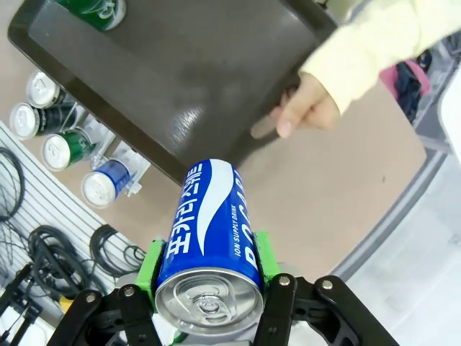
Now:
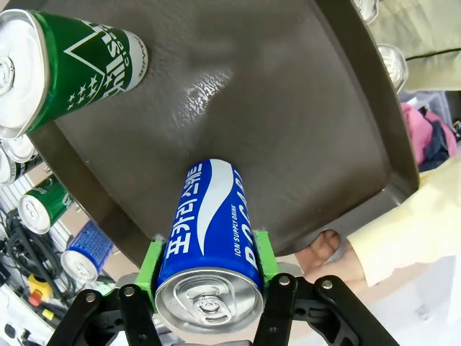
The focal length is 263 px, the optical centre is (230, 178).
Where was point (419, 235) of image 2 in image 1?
[352, 52]
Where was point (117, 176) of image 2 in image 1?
[120, 93]
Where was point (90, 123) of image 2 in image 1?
[95, 61]
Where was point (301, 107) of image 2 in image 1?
[230, 9]
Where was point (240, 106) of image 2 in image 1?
[191, 19]
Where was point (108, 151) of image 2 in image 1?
[111, 76]
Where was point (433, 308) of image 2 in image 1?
out of view
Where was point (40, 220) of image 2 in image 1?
[61, 156]
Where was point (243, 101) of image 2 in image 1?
[192, 16]
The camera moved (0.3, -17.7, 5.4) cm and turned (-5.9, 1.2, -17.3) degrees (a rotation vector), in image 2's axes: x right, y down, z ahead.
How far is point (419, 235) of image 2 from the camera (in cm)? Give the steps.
Match in image 1: (352, 52)
Lens distortion: too large to triangulate
Depth by eye ≈ 19.4 cm
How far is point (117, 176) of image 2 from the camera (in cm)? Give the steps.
Match in image 1: (120, 93)
Lens distortion: too large to triangulate
Depth by eye ≈ 23.5 cm
